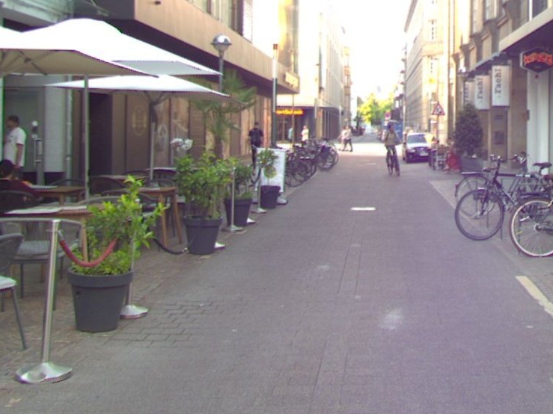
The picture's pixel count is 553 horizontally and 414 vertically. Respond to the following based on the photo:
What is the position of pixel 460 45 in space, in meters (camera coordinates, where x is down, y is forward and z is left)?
(-9.49, 43.70, -11.15)

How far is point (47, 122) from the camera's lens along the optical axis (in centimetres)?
1524

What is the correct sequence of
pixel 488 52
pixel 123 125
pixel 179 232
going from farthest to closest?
pixel 488 52 → pixel 123 125 → pixel 179 232

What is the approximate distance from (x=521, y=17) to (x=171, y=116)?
12244mm

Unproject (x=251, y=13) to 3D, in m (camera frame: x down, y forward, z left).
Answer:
(-8.85, 35.04, 1.14)

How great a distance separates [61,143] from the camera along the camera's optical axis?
1531 centimetres

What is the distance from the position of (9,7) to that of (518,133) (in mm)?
17865

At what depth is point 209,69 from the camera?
1078 centimetres

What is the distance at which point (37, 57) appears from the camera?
307 inches

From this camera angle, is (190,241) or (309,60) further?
(309,60)

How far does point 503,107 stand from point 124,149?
13.9 metres

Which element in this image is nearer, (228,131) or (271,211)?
(271,211)

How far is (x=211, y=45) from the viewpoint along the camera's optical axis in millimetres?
17556

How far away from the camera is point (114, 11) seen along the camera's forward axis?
49.5 ft

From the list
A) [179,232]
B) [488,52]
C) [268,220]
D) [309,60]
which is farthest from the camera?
[309,60]

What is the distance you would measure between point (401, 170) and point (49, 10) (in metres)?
18.1

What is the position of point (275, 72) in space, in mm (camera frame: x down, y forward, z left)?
(-4682, 26820, 6)

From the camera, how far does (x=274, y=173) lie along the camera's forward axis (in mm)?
16256

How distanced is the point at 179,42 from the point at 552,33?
937 centimetres

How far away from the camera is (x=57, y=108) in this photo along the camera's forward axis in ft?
49.8

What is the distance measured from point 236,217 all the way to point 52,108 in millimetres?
5107

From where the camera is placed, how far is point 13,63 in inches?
324

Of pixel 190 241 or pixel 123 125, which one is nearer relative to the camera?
pixel 190 241
